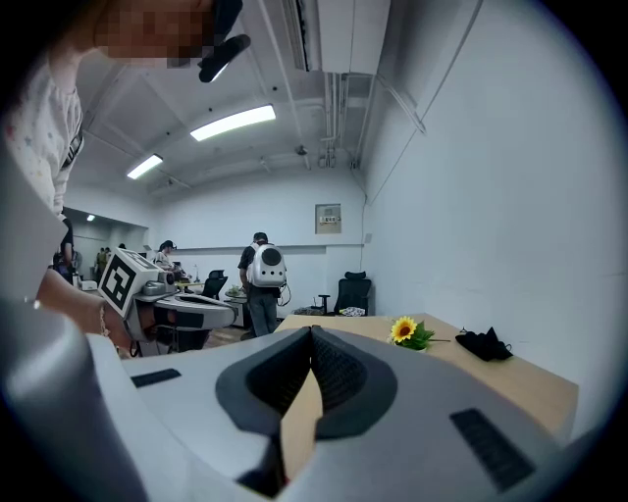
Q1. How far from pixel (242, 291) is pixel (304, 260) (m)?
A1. 1.14 metres

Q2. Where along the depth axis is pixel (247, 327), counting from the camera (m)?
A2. 2.12 metres

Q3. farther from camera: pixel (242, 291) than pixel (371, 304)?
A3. no

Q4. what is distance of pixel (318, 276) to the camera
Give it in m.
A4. 2.49 metres

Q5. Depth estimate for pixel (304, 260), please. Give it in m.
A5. 2.54 metres

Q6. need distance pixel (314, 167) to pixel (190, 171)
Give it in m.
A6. 2.69 metres

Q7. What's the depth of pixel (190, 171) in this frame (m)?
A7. 2.41 metres

